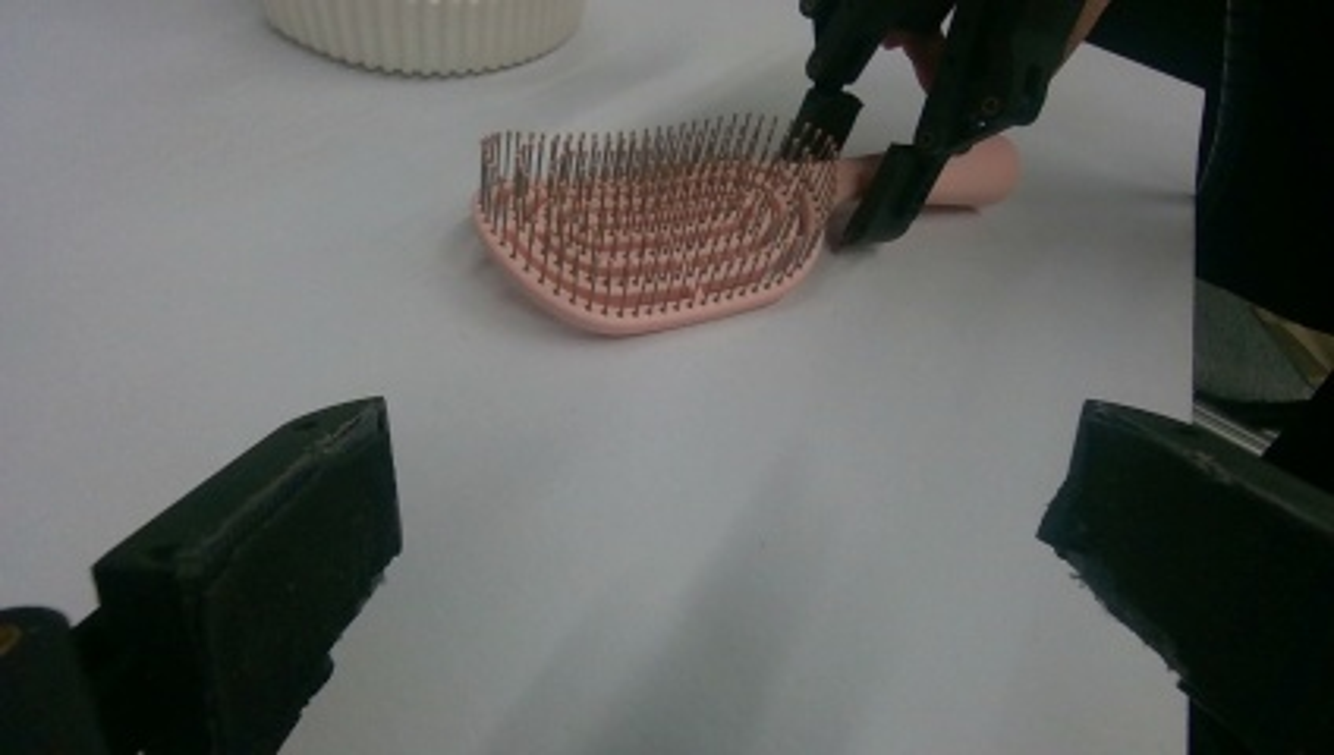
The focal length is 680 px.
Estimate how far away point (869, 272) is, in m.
0.252
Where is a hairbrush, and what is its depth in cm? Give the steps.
Position in the image: (649, 228)
Endpoints: (484, 239), (833, 215)
Size in the image = √((833 − 484)² + (239 − 215)²) = 350 px
Actual size ≈ 11.8 cm
Distance from the camera = focal length × actual size ÷ size in the image = 680 × 11.8 ÷ 350 = 22.9 cm
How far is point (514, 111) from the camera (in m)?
0.278
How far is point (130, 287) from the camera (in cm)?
18.2
